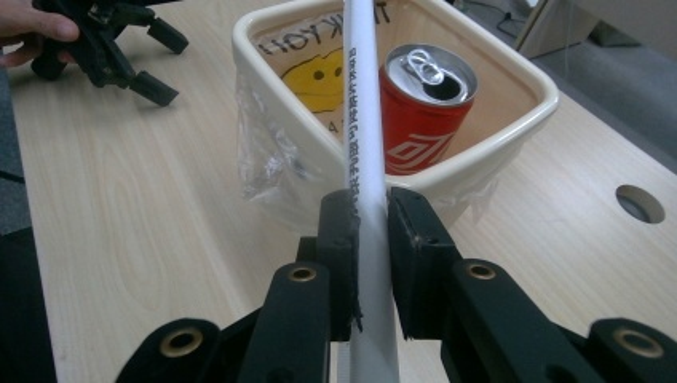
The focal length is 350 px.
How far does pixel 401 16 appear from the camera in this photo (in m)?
0.272

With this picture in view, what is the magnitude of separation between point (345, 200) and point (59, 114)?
14.85 inches

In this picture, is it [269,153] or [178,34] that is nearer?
[269,153]

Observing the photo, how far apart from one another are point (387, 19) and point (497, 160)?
154mm

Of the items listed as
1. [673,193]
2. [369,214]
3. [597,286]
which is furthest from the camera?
[673,193]

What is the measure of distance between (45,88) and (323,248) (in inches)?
16.92

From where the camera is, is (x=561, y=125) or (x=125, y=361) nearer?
(x=125, y=361)

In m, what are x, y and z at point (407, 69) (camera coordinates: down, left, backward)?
(-0.069, -0.040, -0.193)

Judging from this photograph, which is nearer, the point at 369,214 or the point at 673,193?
the point at 369,214

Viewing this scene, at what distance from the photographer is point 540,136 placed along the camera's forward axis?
40.7 centimetres

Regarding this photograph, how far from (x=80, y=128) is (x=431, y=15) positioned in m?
0.337

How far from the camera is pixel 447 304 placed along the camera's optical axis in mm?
76

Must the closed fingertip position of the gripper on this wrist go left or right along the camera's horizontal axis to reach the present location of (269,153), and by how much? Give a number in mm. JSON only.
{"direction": "left", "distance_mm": 49}

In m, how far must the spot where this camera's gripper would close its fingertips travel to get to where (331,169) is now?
0.055

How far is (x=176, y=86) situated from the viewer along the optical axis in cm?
38.5

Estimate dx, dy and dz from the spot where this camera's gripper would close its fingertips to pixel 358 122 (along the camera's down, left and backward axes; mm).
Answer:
(-35, 1, -20)

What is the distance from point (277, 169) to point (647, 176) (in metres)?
0.429

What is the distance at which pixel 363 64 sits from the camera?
0.154m

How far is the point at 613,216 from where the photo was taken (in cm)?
34.9

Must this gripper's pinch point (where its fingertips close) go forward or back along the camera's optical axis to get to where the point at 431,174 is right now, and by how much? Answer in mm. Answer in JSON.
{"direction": "forward", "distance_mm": 43}

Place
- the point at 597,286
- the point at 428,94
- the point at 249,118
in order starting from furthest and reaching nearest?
the point at 597,286 → the point at 249,118 → the point at 428,94

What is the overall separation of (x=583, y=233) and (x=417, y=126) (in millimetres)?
253

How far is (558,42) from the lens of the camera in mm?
1711

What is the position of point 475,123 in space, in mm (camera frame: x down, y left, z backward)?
(-53, -105, -263)

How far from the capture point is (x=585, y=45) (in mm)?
1854

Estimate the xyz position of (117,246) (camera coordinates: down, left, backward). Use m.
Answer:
(0.043, 0.174, -0.272)

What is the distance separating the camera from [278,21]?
0.726ft
